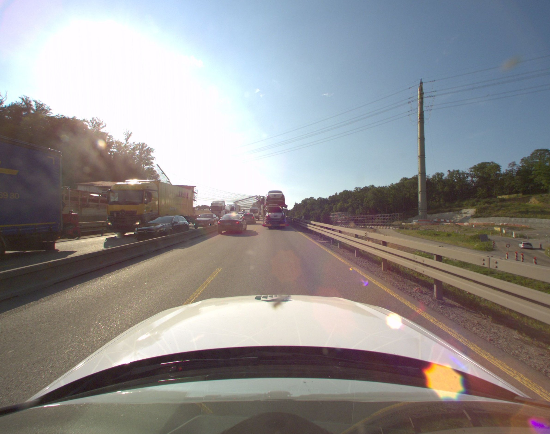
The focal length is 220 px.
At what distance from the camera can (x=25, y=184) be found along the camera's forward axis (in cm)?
764

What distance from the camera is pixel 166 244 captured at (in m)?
10.1

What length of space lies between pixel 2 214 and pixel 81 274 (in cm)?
440

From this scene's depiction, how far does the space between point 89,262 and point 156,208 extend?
37.3ft

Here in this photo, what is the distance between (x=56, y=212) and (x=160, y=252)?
14.8ft

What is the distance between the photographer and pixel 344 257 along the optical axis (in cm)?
753

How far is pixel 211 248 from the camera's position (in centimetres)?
977

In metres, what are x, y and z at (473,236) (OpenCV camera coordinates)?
(60.79, 5.70, 70.07)

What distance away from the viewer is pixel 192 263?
6.73 metres

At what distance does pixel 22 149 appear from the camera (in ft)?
24.7

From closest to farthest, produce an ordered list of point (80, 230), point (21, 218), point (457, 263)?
point (21, 218) < point (80, 230) < point (457, 263)

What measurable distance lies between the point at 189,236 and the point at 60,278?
833 centimetres

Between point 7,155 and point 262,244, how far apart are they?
9.61m

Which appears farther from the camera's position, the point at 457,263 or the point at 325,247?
the point at 457,263

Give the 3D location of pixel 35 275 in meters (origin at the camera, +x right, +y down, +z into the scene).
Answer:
(-4.91, 1.17, 4.51)

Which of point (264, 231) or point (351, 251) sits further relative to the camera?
point (264, 231)

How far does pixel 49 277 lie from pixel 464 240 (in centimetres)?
9139

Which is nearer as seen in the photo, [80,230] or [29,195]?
[29,195]

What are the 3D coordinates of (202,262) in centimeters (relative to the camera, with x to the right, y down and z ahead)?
(-228, 139, 698)

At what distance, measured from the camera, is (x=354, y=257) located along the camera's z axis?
7.76 meters

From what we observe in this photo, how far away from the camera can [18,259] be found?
752 centimetres

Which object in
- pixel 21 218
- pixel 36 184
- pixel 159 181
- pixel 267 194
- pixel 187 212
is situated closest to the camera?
pixel 21 218

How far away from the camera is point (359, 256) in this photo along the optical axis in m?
8.36
